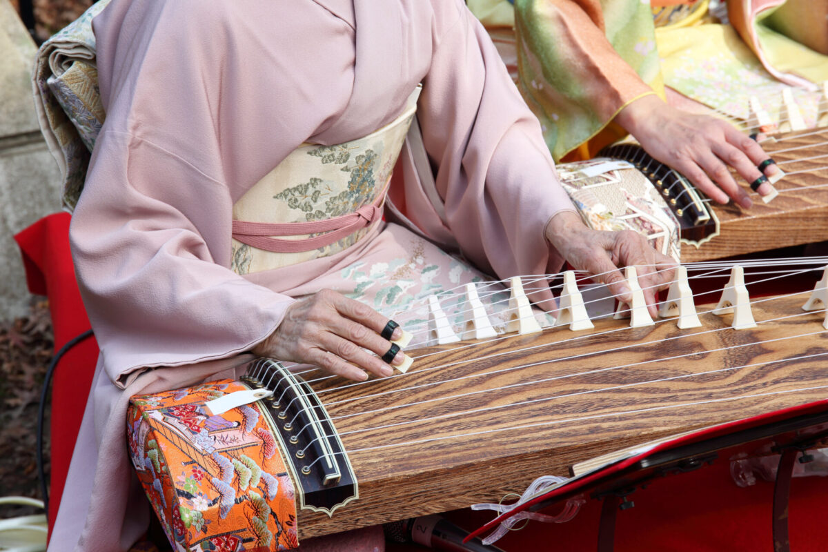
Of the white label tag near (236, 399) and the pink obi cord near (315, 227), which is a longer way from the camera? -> the pink obi cord
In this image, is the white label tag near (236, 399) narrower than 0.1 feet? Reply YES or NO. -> YES
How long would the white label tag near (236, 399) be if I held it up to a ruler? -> 0.2 feet
